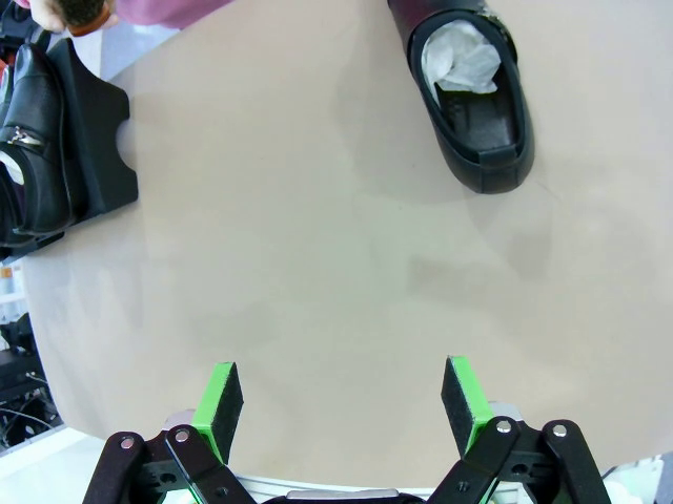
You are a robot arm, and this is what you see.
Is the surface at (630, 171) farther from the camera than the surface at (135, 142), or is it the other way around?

The surface at (135, 142).

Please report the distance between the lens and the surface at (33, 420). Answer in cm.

About 216.7cm.

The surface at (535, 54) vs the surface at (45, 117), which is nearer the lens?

The surface at (535, 54).

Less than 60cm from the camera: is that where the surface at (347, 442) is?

Yes.

